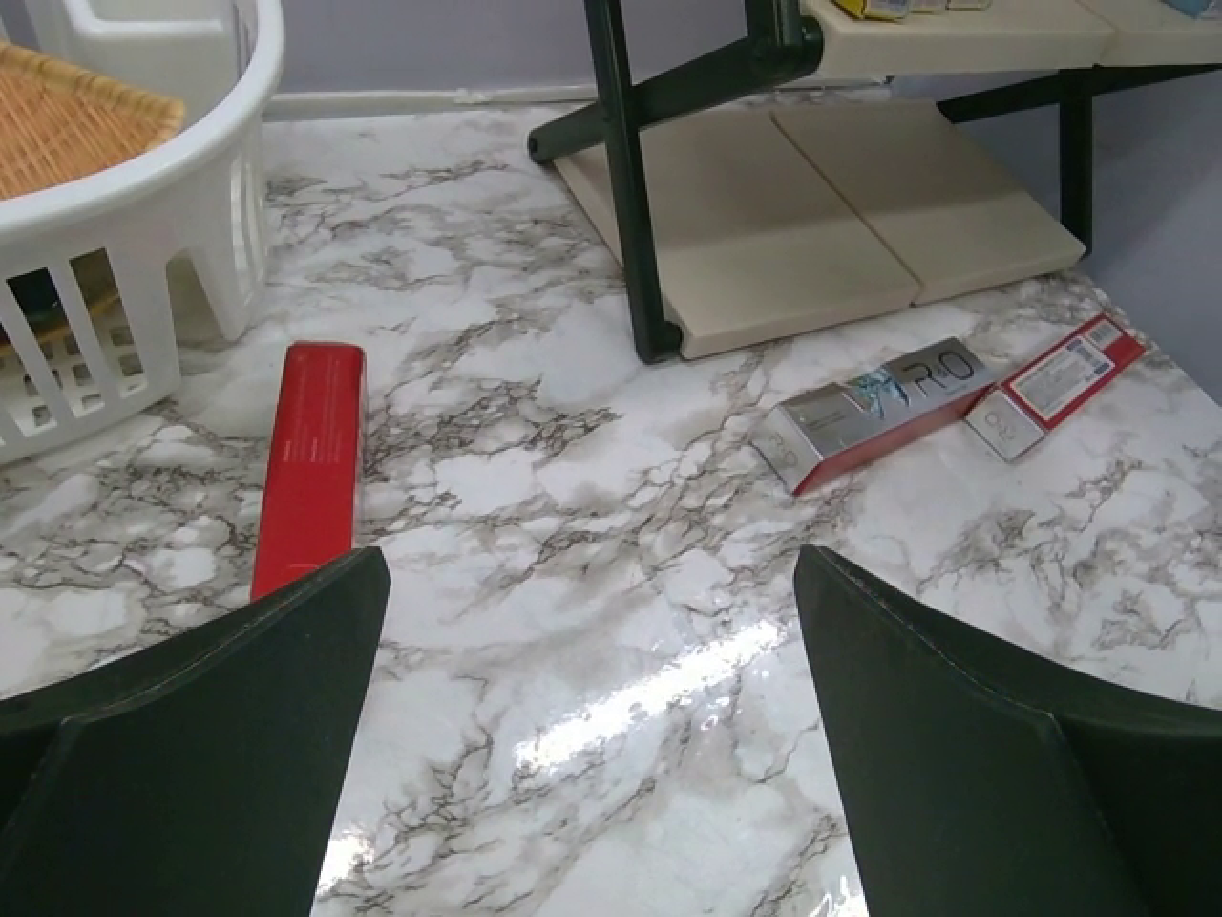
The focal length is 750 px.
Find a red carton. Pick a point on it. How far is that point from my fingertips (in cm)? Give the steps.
Where the fingertips would meet: at (583, 562), depth ≈ 14.9 cm
Red carton: at (308, 526), depth ≈ 33.9 cm
Ahead = object depth − fingertip depth = 33.9 − 14.9 = 19.0 cm
Right of the fingertips ≈ -13.4 cm
Down from the fingertips ≈ 0.8 cm
Distance = √(ahead² + right² + down²) = √(19.0² + (-13.4)² + 0.8²) = 23.3 cm
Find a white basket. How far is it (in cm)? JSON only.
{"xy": [188, 199], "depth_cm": 31.9}
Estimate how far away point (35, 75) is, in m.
0.394
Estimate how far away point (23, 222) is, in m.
0.255
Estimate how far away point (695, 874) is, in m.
0.345
